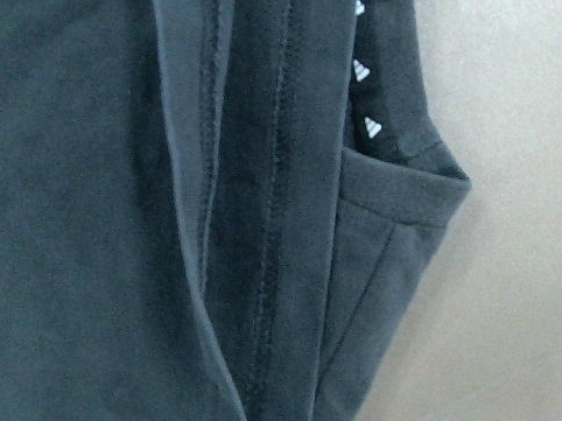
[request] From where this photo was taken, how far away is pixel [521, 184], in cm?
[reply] ~17.8 cm
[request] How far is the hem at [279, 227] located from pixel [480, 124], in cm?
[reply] ~7.6 cm
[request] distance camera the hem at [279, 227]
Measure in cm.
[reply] ~16.4 cm
